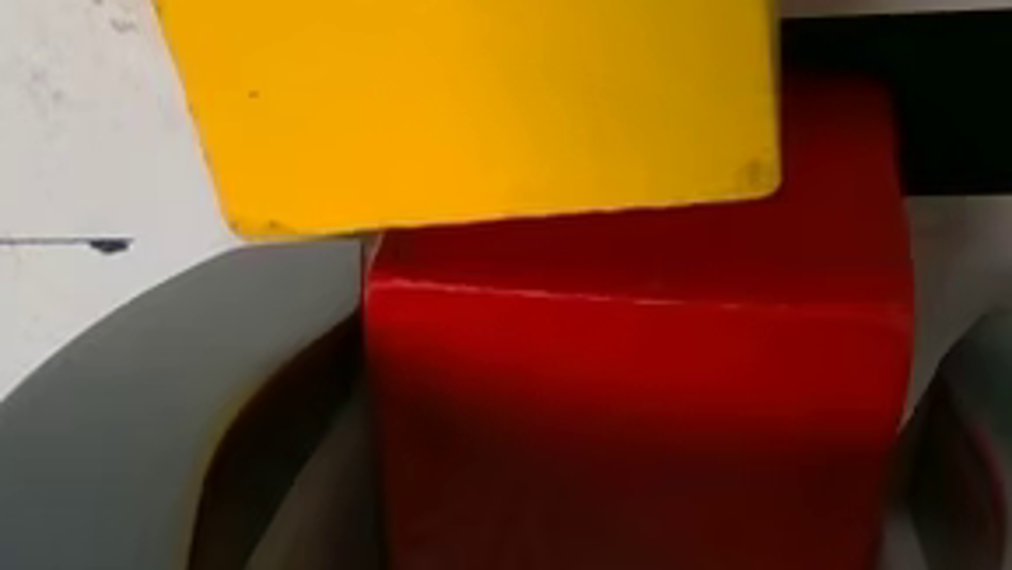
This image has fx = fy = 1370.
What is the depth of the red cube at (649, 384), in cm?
9.8
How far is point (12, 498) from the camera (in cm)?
8.9
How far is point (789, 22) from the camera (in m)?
0.121
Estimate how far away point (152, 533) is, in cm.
8.4
